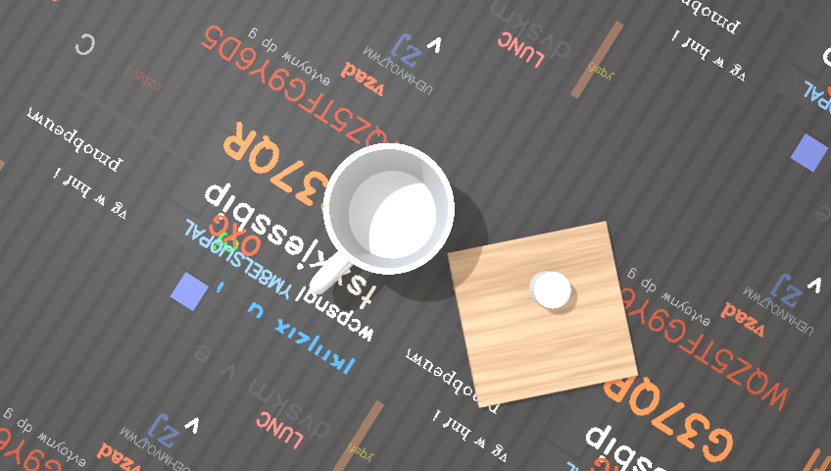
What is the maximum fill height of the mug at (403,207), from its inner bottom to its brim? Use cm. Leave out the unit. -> 6.4
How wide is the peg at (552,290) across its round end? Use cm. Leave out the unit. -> 2.3
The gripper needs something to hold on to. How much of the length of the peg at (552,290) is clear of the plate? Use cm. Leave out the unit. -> 1.9
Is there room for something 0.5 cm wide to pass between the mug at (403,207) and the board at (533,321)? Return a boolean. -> True
